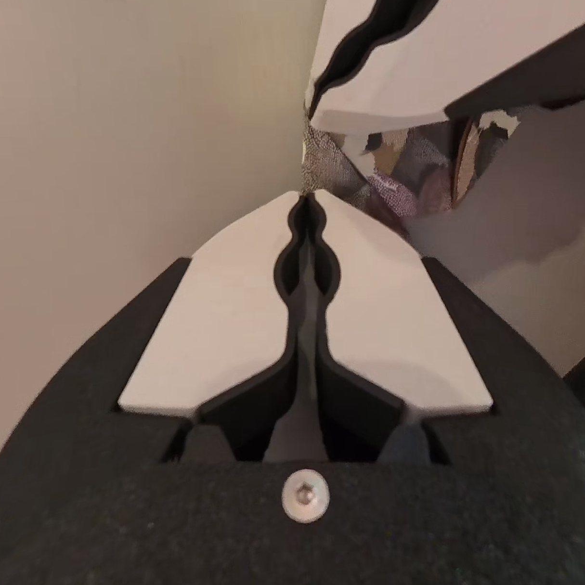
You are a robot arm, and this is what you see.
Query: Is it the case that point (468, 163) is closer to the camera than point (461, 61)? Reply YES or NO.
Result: NO
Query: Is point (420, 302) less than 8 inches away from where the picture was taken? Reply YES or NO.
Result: YES
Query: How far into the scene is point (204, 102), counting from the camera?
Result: 5.4 inches
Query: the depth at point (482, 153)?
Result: 5.3 inches
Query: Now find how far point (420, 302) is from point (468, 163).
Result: 3.1 inches
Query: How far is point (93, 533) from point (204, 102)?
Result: 5.2 inches
